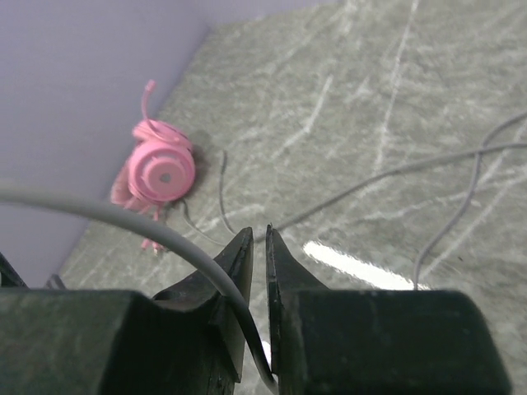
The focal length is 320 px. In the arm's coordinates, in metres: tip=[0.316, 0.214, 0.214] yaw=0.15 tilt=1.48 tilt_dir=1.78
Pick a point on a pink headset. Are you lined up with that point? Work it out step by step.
Pink headset: pixel (156, 176)
Where the gripper would land if it went straight down: (396, 321)
Offset right in the image ≈ -0.300 m
Offset up in the image ≈ 0.242 m
Image right, in the arm's axes = (cos(yaw), sin(yaw)) = (cos(0.15), sin(0.15)) = (0.989, 0.149)
Image up, in the arm's axes = (-sin(yaw), cos(yaw)) = (-0.149, 0.989)
Move = offset right × image right + offset up × image up = -0.300 × (0.989, 0.149) + 0.242 × (-0.149, 0.989) = (-0.333, 0.195) m
Target = tip + move = (0.316, 0.214) + (-0.333, 0.195) = (-0.017, 0.409) m
Distance to move = √((-0.333)² + 0.195²) = 0.386 m
Lined up (within 0.02 m)? 0.386 ≥ 0.02, so no
